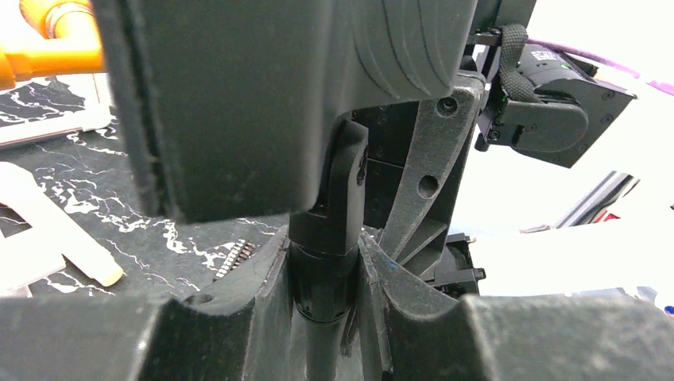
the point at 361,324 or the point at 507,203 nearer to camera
the point at 361,324
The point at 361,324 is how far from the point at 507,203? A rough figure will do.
0.61m
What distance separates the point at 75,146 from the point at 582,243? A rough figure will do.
0.71m
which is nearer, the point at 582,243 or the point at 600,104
the point at 600,104
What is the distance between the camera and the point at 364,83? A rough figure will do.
0.08m
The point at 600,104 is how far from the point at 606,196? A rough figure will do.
0.46m
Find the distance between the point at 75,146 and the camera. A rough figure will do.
0.55m
